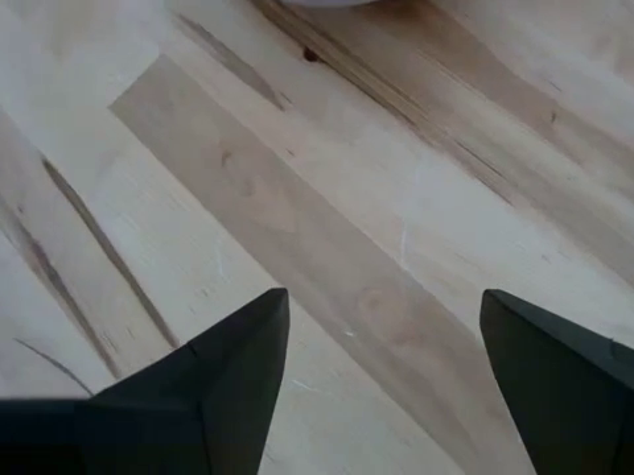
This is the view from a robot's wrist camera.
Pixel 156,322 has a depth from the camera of 21.2cm.
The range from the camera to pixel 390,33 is 21.5cm.
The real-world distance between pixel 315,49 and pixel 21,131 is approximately 17.3cm.
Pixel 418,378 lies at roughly 18.1cm from the camera.
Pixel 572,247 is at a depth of 17.6cm.
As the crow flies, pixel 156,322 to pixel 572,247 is 19.5cm.
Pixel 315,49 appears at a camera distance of 22.3cm.
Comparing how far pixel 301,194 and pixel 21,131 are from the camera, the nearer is pixel 301,194.
